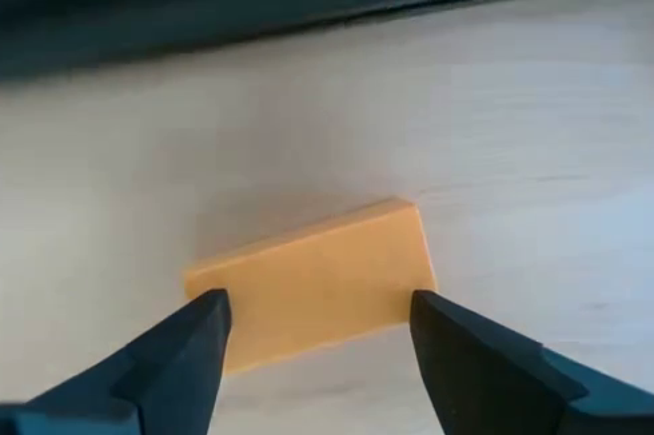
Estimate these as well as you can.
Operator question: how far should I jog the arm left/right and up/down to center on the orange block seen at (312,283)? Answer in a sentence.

The offset is 0 cm to the left and 1 cm up.

